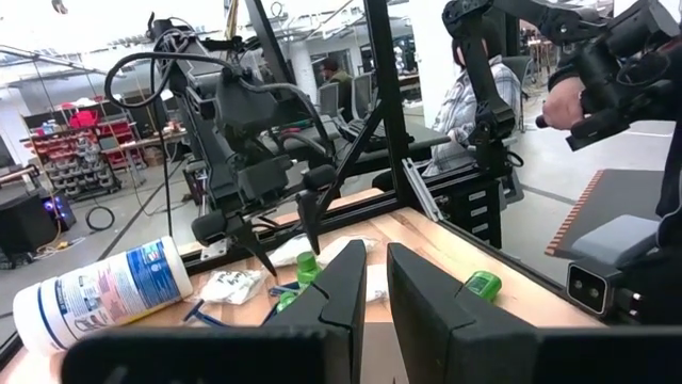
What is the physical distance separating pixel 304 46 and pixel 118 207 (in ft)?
10.23

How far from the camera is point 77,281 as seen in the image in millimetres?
491

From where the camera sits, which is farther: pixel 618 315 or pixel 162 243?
pixel 162 243

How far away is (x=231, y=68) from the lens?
38.0cm

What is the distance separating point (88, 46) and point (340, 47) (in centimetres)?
303.0

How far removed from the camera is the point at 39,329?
1.507 ft

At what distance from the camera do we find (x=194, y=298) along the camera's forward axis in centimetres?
57.1

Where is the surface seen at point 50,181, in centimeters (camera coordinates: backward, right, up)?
(-437.7, -376.3, 17.0)

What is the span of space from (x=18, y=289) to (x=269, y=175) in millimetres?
3572

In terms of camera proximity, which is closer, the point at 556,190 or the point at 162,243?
the point at 162,243

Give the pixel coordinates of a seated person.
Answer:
[468, 91]

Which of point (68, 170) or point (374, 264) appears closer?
point (374, 264)

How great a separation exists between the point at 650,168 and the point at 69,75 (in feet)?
19.96

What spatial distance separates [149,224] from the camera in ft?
11.91

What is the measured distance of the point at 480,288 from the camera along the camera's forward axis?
0.41 metres

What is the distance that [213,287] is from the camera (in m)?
0.56

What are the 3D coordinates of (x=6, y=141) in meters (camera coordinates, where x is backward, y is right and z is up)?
(-4.005, -3.949, 0.630)

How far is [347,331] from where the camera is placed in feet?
0.20
